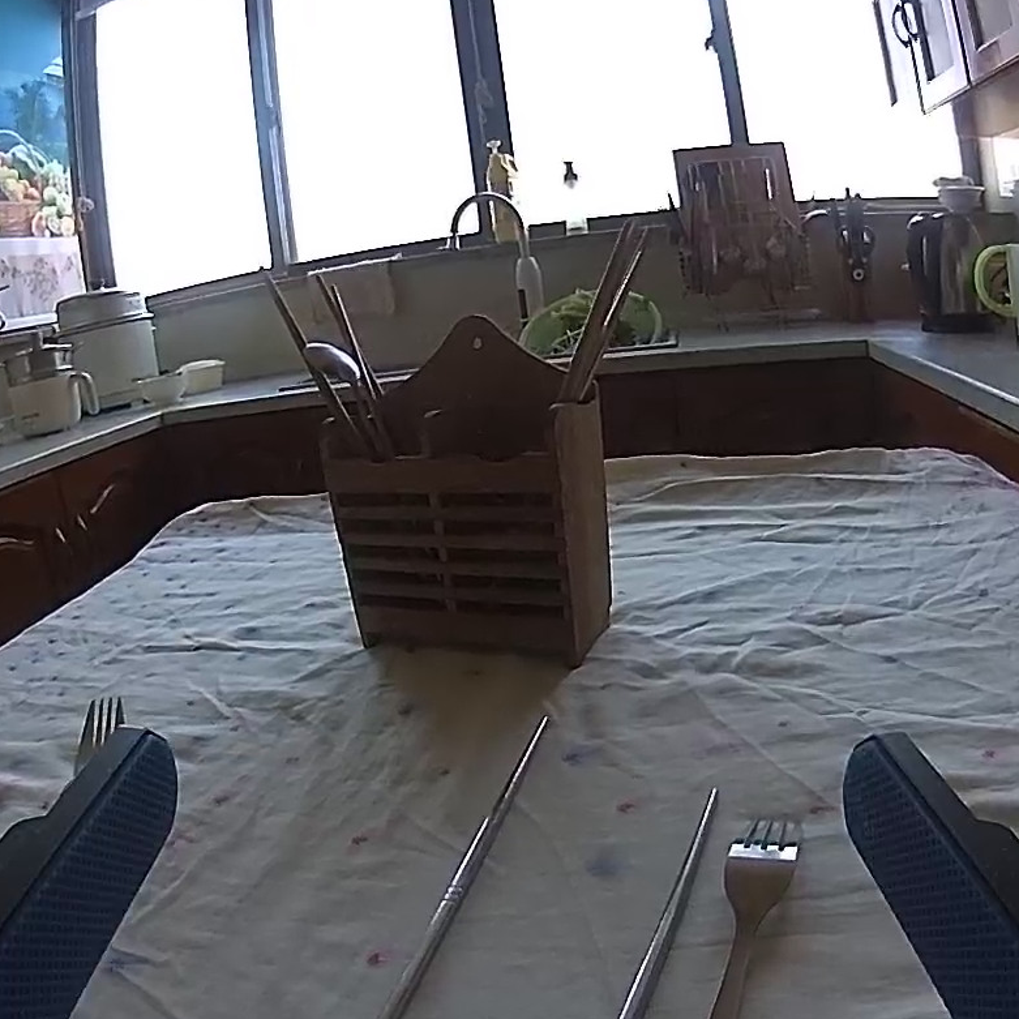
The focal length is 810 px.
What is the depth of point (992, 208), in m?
1.722
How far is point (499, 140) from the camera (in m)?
2.004
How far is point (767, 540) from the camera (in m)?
0.552
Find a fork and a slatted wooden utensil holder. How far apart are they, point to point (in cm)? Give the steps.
Fork: pixel (760, 861), depth ≈ 23.1 cm
Slatted wooden utensil holder: pixel (476, 538), depth ≈ 42.3 cm
Offset in the image plane ≈ 13.7 cm
Depth offset = 42.3 - 23.1 = 19.2 cm
Distance = sqrt(offset in the image plane^2 + depth offset^2) = sqrt(13.7^2 + 19.2^2) = 23.6 cm
